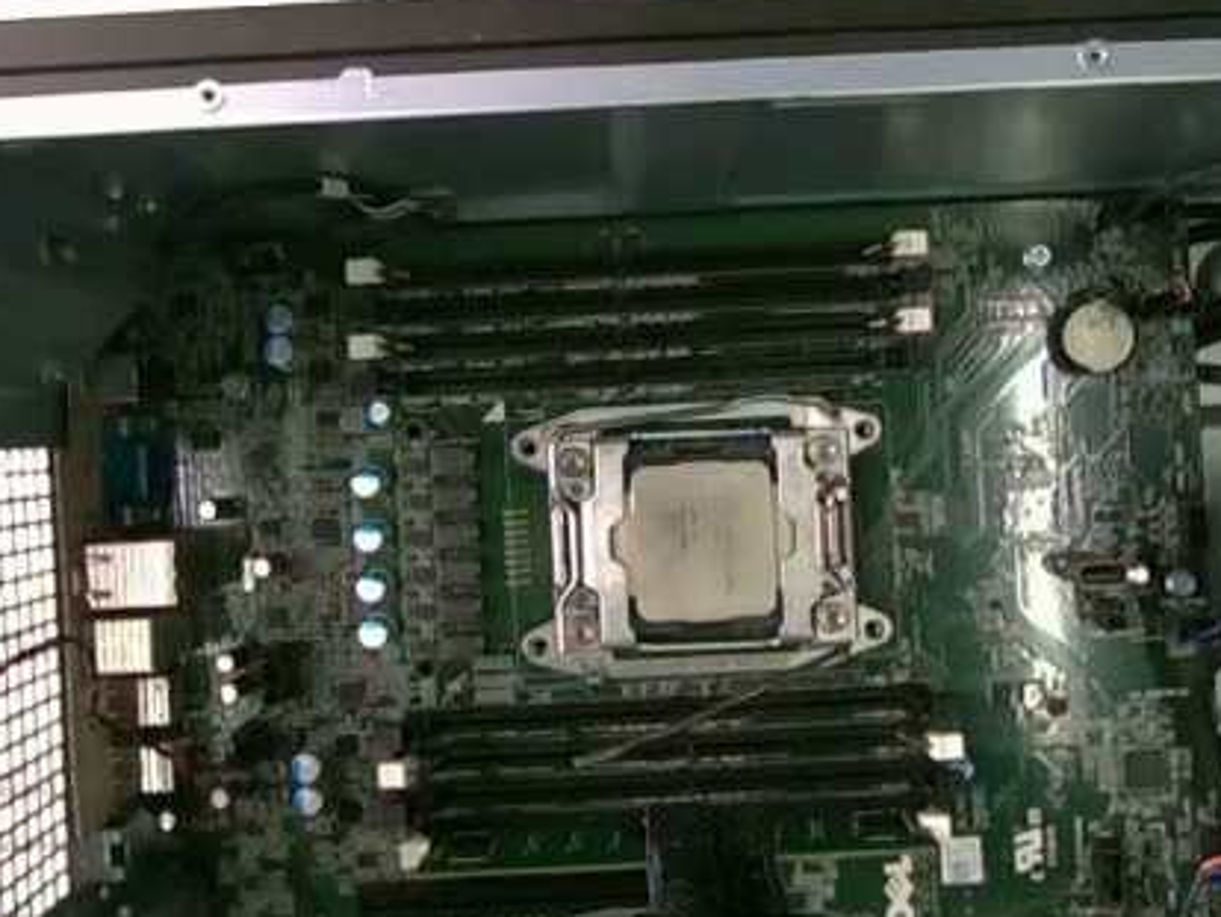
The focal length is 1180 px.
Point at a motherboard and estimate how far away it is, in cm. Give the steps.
Position in the image: (785, 514)
Edges: (186, 614), (1194, 588)
Apparent size = sqrt((1194 - 186)**2 + (614 - 588)**2) = 1008 px
True size ~ 28.2 cm
Depth = focal length * true size / apparent size = 1180 * 28.2 / 1008 = 33.0 cm
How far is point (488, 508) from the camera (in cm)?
32.8
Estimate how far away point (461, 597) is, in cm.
32.2
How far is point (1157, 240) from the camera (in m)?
0.33
